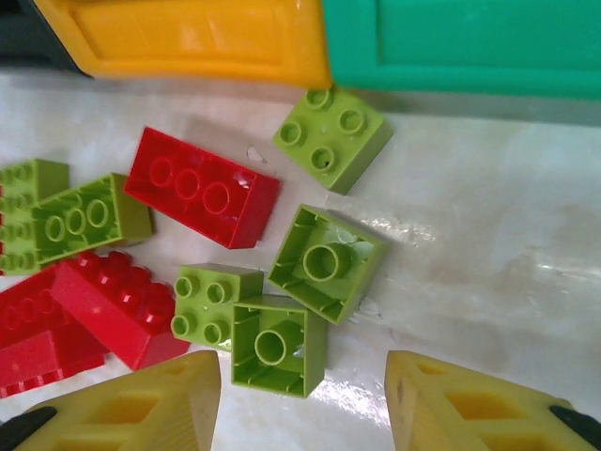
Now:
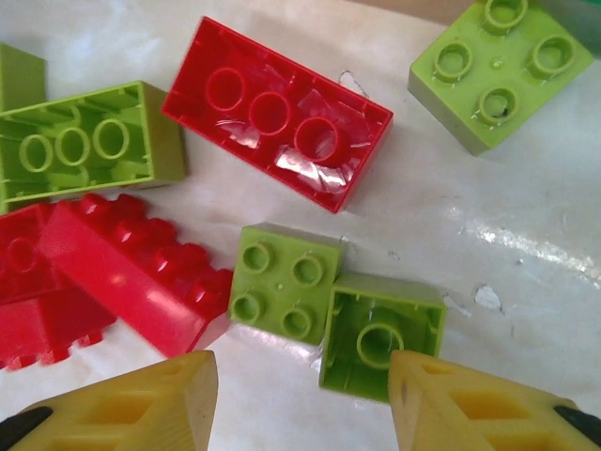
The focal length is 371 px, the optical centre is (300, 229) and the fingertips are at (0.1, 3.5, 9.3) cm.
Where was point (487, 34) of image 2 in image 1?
[313, 112]
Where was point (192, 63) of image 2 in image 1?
[140, 157]
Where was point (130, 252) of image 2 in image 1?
[106, 291]
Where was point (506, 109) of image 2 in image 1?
[330, 160]
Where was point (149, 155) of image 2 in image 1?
[118, 221]
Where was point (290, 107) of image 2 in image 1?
[199, 178]
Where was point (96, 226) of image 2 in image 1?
[86, 275]
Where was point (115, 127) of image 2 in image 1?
[100, 205]
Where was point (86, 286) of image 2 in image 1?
[79, 318]
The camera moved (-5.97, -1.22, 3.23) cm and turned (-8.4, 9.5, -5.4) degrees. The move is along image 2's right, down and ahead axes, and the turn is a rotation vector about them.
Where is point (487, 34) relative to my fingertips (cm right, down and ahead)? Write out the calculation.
Match in image 1: (313, 112)
Lens distortion: small
Without the rotation = (313, 112) rotated by (8.4, -9.5, 5.4) degrees = (265, 47)
Parallax in x = 265 - 487 = -222 px
Pixels from centre = 265 - 300 = -35 px
Depth = (focal length · move right - pixels from centre · move ahead) / parallax = (371 · (-5.97) - (-35) · 3.23) / (-222) = (-2214.87 - (-113.05)) / (-222) = -2101.82 / (-222) = 9.5 cm
Right of the camera = (x - centre x) · depth / focal length = (487 - 300) · 9.5 / 371 = 4.8 cm
Down from the camera = (y - centre y) · depth / focal length = (34 - 229) · 9.5 / 371 = -5.0 cm
Offset = (right, down, depth) - fingertips = (4.8, -5.0, 9.5) - (0.1, 3.5, 9.3) = (4.7, -8.5, 0.2) cm
Would the fingertips close on that exact spot? no
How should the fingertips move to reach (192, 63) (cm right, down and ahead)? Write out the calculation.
Match in image 1: (140, 157)
Lens distortion: small
Without the rotation = (140, 157) rotated by (8.4, -9.5, 5.4) degrees = (62, 68)
Parallax in x = 62 - 192 = -130 px
Pixels from centre = 62 - 300 = -238 px
Depth = (focal length · move right - pixels from centre · move ahead) / parallax = (371 · (-5.97) - (-238) · 3.23) / (-130) = (-2214.87 - (-768.74)) / (-130) = -1446.13 / (-130) = 11.1 cm
Right of the camera = (x - centre x) · depth / focal length = (192 - 300) · 11.1 / 371 = -3.2 cm
Down from the camera = (y - centre y) · depth / focal length = (63 - 229) · 11.1 / 371 = -5.0 cm
Offset = (right, down, depth) - fingertips = (-3.2, -5.0, 11.1) - (0.1, 3.5, 9.3) = (-3.3, -8.5, 1.8) cm
Would the fingertips close on that exact spot? no
